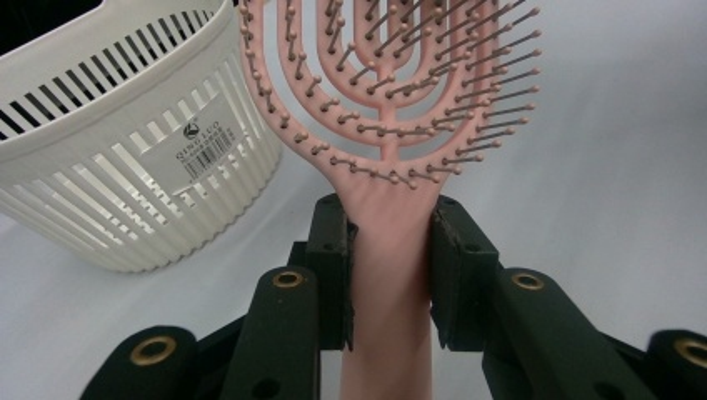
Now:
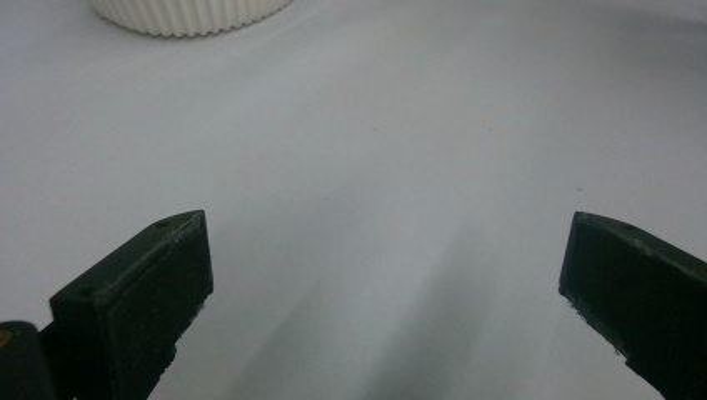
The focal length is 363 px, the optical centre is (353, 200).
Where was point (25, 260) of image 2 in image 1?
out of view
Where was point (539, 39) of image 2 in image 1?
[566, 161]
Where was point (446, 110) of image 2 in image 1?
hidden
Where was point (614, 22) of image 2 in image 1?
[671, 103]
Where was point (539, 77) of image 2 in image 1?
[572, 233]
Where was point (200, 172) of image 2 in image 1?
out of view
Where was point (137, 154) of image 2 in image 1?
out of view
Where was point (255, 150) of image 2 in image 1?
out of view
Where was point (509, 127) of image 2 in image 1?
hidden
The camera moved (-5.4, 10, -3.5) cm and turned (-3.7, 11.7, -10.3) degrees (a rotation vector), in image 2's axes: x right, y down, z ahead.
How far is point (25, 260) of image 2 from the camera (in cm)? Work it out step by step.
Match in image 1: out of view, so can't triangulate
Depth ≈ 13.3 cm
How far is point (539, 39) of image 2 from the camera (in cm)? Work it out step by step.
Match in image 1: (566, 161)
Lens distortion: small
Corrected for the turn = (566, 161) rotated by (3.7, -11.7, 10.3) degrees = (482, 171)
Parallax in y = 171 − 39 = 132 px
Pixels from centre = 171 − 200 = -29 px
Depth = (focal length × move down − pixels from centre × move ahead) / parallax = (363 × 10 − (-29) × (-3.5)) / 132 = (3630 − 101.5) / 132 = 3528.5 / 132 = 26.7 cm
